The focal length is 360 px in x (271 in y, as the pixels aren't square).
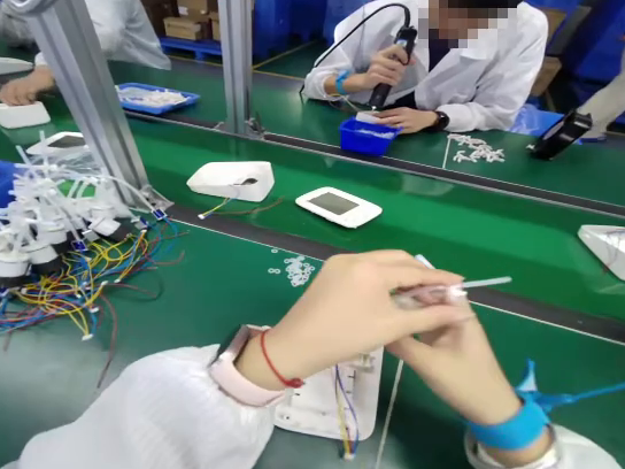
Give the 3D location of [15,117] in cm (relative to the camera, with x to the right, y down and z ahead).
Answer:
(-63.4, -33.4, 72.7)

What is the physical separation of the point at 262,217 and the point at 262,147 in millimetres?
358

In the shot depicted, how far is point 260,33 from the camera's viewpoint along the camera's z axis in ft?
10.871

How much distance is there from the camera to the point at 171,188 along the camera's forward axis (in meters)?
0.637

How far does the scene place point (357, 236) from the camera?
0.564 meters

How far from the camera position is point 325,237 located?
1.838ft

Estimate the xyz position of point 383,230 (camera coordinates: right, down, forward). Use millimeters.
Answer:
(113, -10, 577)

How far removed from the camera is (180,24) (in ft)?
10.986

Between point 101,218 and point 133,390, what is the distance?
1.124 feet

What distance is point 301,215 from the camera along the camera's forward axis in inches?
22.81

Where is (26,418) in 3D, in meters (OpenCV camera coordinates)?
(-0.254, 0.214, 0.331)

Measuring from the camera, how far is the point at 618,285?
56.0 centimetres

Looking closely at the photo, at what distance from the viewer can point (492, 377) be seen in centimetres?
24.5

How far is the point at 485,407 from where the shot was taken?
23.9 cm

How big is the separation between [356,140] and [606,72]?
17.583ft

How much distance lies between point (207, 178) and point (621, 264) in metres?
0.655
